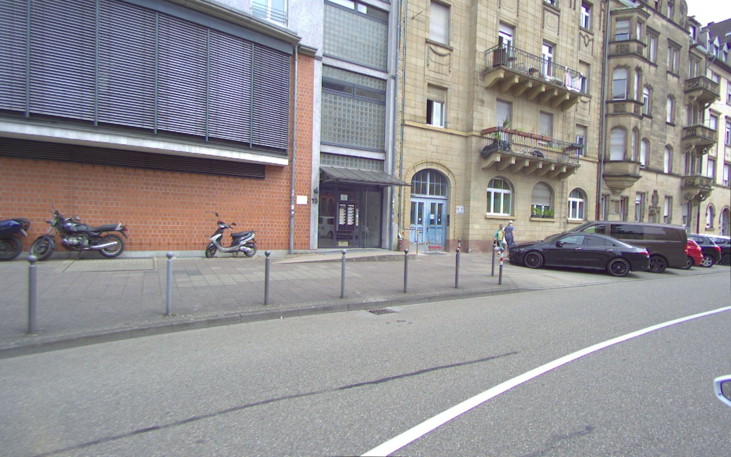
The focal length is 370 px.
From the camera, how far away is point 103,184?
1083cm

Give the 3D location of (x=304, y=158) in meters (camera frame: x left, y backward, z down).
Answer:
(2.37, -13.86, -2.59)

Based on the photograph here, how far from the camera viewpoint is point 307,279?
8947 millimetres

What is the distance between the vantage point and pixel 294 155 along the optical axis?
44.9 feet

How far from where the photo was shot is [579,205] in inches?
924

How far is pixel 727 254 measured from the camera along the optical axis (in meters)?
19.7

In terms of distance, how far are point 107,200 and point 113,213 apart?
395 millimetres

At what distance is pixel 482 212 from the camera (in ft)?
59.2

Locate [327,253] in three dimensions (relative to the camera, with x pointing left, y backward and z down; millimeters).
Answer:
(1433, -13307, 756)

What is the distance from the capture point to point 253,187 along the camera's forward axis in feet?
42.5

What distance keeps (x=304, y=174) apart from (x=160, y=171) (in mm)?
4667

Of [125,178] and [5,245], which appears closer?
[5,245]

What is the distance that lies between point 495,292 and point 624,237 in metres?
9.38

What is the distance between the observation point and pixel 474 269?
12096 mm

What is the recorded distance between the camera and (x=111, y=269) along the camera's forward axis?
28.6 ft

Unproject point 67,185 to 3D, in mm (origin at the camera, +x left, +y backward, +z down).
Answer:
(8354, -10407, -1217)

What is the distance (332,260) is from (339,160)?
4556 millimetres

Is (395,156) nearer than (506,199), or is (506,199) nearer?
(395,156)

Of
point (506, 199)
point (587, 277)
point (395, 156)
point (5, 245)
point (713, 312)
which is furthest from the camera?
point (506, 199)

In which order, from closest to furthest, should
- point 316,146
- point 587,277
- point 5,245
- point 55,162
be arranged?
point 5,245
point 55,162
point 587,277
point 316,146

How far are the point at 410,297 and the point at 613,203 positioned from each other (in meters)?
23.3

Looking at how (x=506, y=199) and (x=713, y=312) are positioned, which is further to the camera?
(x=506, y=199)

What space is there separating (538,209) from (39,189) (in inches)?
819
